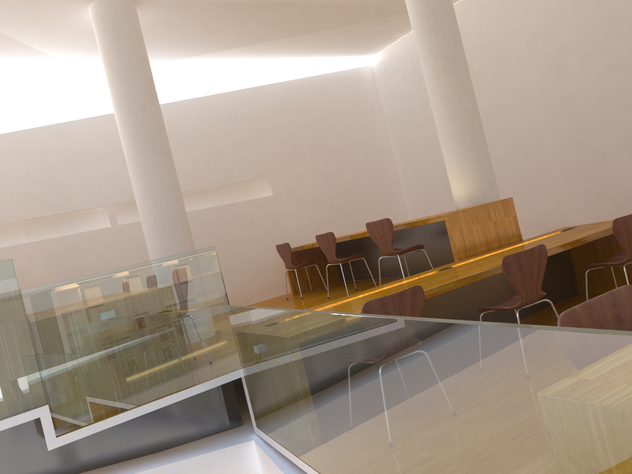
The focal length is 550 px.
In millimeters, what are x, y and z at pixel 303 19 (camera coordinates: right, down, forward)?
(-150, -2572, 6471)

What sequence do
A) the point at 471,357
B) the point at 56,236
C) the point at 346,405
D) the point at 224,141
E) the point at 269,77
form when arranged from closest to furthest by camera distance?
1. the point at 471,357
2. the point at 346,405
3. the point at 56,236
4. the point at 224,141
5. the point at 269,77

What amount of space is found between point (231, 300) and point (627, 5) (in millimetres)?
5481

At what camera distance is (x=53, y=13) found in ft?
16.8

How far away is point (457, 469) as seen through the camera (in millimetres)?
1477

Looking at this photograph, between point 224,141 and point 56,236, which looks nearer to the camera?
point 56,236

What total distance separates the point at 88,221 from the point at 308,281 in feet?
9.31

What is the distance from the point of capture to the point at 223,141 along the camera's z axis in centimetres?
741

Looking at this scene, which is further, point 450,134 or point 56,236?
point 56,236

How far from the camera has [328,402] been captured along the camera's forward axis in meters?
2.21

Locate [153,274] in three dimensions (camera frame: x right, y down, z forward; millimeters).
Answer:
(-939, 216, 3161)

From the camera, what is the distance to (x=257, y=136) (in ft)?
25.1

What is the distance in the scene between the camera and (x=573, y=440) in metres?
1.08

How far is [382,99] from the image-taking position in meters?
8.68

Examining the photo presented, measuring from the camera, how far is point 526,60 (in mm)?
6319

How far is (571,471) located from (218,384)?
2466 mm

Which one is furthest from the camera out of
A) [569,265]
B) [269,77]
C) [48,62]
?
[269,77]

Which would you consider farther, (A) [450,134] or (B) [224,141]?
(B) [224,141]

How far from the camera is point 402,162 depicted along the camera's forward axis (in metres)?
8.59

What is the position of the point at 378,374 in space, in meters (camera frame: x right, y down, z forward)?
(0.20, 0.45, 1.77)

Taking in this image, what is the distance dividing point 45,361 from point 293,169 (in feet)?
17.8

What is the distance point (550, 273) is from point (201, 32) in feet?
14.7

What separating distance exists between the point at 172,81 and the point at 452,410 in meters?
6.77
